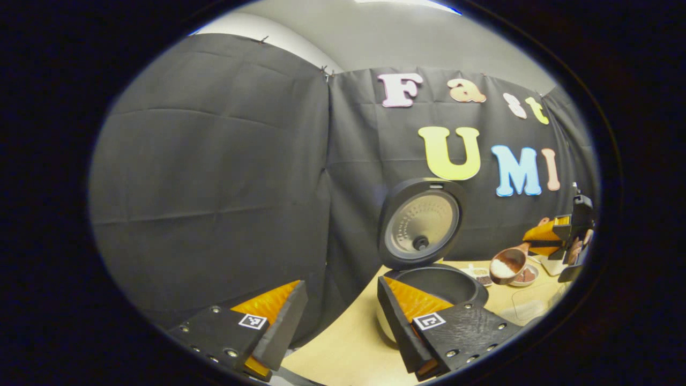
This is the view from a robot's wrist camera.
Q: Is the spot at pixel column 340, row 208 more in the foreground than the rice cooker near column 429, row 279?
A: no
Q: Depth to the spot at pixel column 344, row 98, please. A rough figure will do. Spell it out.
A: nine hundred eighty-eight millimetres
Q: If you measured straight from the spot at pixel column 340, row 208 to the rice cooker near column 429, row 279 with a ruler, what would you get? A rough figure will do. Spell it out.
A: six hundred sixty-nine millimetres
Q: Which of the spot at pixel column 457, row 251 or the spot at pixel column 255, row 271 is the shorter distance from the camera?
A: the spot at pixel column 255, row 271
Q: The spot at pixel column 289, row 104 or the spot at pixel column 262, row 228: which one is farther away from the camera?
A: the spot at pixel column 289, row 104
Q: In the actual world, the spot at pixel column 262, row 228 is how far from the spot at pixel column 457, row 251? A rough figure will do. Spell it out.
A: nine hundred seventy-eight millimetres
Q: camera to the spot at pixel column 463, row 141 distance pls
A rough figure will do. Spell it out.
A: seven hundred seventeen millimetres
